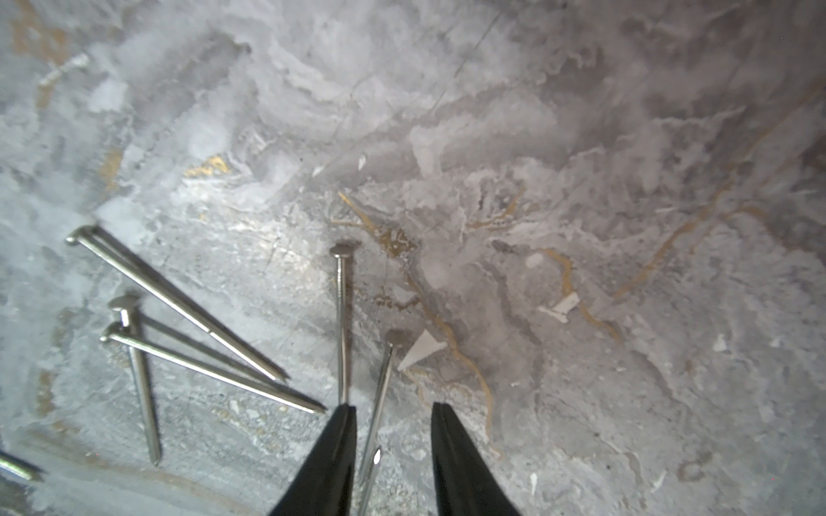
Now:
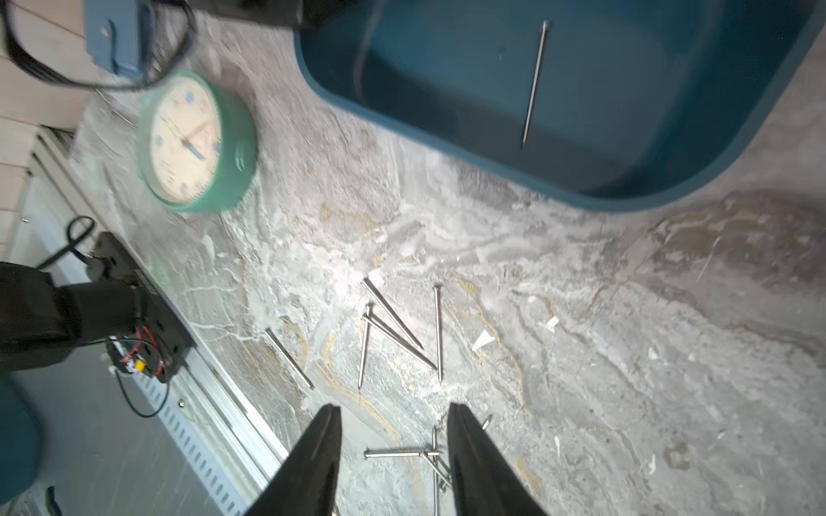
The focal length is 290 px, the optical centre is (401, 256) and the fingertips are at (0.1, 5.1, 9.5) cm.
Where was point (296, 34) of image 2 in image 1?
out of view
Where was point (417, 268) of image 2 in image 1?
[247, 192]
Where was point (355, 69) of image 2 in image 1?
out of view
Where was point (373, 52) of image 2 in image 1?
out of view
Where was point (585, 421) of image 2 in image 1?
[583, 448]
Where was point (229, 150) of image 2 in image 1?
out of view
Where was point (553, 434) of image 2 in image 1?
[531, 471]
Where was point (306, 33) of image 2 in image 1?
out of view
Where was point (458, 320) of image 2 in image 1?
[367, 315]
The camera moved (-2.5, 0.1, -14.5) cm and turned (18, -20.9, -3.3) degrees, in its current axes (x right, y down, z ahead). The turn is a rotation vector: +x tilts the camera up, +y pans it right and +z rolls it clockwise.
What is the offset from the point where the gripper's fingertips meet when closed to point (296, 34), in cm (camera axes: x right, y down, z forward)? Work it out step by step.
In image 1: out of view, so can't triangulate
Depth by eye ≈ 18.0 cm
Right of the camera ≈ -6.5 cm
Down from the camera ≈ -12.9 cm
Offset = (right, down, depth) - fingertips = (-6.5, -12.9, 18.0) - (0.1, 5.1, 9.5) = (-6.6, -18.0, 8.5) cm
Would closing now pinch that exact spot? no
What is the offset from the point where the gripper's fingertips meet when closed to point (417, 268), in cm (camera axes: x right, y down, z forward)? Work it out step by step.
In image 1: (247, 192)
Lens distortion: small
Corrected for the turn = (247, 192) rotated by (-18, 20.9, 3.3) degrees = (368, 282)
Disparity in x = 368 - 417 = -49 px
Pixels from centre = 368 - 401 = -33 px
Depth = (focal length · move right - pixels from centre · move ahead) / disparity = (290 · (-2.5) - (-33) · (-14.5)) / (-49) = (-725 - 478.5) / (-49) = -1203.5 / (-49) = 24.6 cm
Right of the camera = (x - centre x) · depth / focal length = (417 - 401) · 24.6 / 290 = 1.4 cm
Down from the camera = (y - centre y) · depth / focal length = (268 - 256) · 24.6 / 290 = 1.0 cm
Offset = (right, down, depth) - fingertips = (1.4, 1.0, 24.6) - (0.1, 5.1, 9.5) = (1.3, -4.1, 15.1) cm
Would closing now pinch that exact spot? no
